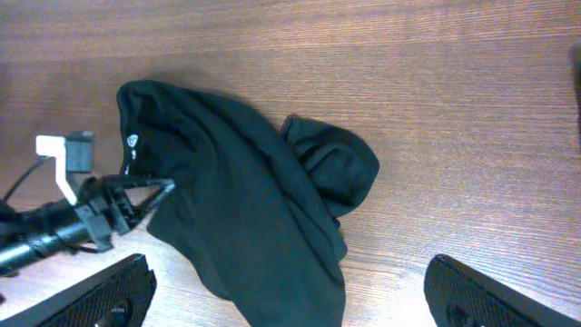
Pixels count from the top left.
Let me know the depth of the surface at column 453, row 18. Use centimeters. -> 33.9cm
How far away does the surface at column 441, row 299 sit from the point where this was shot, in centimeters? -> 8.6cm
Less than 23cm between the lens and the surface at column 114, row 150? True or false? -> false
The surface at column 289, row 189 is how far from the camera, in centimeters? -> 36.0cm
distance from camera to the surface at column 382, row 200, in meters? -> 0.346m
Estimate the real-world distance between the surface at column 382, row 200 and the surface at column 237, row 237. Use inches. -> 7.2in
